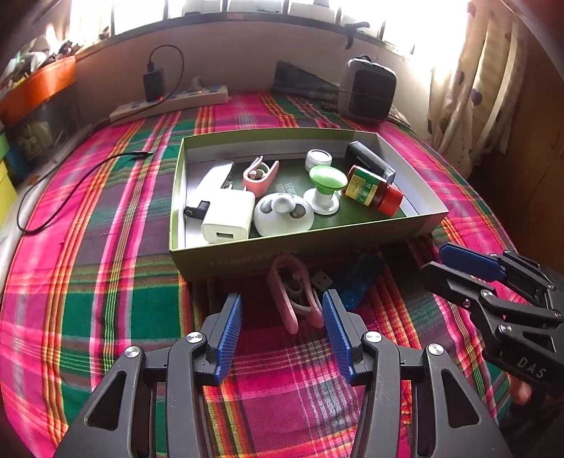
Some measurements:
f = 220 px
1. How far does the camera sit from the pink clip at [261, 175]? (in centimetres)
About 19.6 centimetres.
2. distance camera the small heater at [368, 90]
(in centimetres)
About 31.5 centimetres.
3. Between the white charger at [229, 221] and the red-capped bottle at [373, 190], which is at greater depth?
The red-capped bottle.
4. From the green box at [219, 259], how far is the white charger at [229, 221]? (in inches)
About 1.2 inches.
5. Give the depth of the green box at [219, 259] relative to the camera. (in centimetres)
About 12.3 centimetres.
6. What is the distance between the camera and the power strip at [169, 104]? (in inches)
About 12.6 inches.
